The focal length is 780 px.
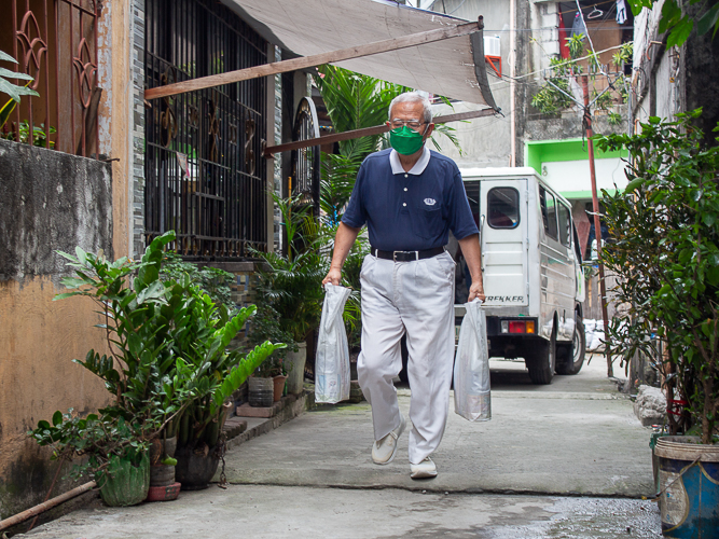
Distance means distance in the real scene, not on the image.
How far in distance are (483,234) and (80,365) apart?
615 centimetres

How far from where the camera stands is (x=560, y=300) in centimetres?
1071

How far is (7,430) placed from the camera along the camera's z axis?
11.1 ft

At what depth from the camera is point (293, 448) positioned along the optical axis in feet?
16.6

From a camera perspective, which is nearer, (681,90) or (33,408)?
(33,408)

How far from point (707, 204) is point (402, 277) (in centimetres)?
162

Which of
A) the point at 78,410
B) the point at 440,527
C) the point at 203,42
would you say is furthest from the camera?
the point at 203,42

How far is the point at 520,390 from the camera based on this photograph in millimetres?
9079

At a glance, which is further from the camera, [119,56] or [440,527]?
[119,56]

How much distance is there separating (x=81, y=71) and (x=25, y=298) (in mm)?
1307

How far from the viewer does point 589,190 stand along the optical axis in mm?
18980

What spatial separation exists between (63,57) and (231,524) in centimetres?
276

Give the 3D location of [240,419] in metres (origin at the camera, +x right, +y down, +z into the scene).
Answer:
(-0.83, 1.06, 5.51)

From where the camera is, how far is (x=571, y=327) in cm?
1153

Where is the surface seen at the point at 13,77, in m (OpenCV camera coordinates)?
(-1.47, -0.82, 3.33)

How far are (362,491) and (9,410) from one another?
5.62ft

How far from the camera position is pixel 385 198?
4.24 m

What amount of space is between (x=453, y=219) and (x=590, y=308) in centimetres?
1575

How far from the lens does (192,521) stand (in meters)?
3.37

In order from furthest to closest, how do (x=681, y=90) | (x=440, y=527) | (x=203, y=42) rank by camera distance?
(x=203, y=42)
(x=681, y=90)
(x=440, y=527)

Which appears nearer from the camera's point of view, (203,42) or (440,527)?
(440,527)

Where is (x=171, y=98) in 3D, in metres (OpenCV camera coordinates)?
(-1.31, -1.20, 5.49)

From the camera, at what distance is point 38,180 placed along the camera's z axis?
11.8 feet
